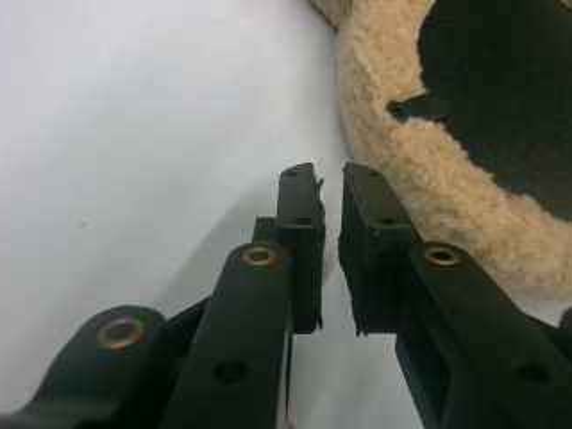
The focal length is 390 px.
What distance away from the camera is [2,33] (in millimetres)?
123

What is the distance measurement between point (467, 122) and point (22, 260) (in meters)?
0.137

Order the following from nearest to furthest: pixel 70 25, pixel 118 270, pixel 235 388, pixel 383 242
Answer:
pixel 235 388
pixel 383 242
pixel 118 270
pixel 70 25

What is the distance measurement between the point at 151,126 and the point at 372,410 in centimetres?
10.5

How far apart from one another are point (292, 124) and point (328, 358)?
0.075 metres

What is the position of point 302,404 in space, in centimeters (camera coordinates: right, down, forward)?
(0.5, 5.0, 10.2)

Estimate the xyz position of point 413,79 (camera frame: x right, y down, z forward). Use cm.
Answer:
(4.1, -4.3, 12.2)

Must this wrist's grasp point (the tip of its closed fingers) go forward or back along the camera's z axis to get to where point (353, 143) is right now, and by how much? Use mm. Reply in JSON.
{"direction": "forward", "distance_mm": 25}

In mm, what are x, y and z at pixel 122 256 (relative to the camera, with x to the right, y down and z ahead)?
(-44, 11, 106)

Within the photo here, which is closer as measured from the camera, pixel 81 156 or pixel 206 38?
pixel 81 156

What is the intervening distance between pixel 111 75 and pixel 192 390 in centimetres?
10.9

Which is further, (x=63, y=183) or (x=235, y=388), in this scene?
(x=63, y=183)

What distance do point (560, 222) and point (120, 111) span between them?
0.469ft

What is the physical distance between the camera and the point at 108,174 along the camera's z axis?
4.47 inches

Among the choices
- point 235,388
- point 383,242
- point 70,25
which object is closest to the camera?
point 235,388

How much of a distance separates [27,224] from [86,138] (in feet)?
0.095

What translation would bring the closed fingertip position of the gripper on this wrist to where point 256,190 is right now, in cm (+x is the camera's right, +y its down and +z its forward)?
(-1.9, -0.3, 1.3)

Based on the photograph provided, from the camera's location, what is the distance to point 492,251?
10.4 cm

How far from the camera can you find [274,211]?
0.119m

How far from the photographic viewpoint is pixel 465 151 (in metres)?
0.123

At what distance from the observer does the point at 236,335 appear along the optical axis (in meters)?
0.057

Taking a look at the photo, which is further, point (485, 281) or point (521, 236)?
point (521, 236)

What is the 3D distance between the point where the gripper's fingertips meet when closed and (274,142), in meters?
0.031

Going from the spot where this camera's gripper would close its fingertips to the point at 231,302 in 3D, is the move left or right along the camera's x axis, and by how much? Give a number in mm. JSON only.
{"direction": "left", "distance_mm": 19}

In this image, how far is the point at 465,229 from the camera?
0.104 meters

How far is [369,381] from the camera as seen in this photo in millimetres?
107

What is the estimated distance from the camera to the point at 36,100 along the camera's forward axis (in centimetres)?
11.7
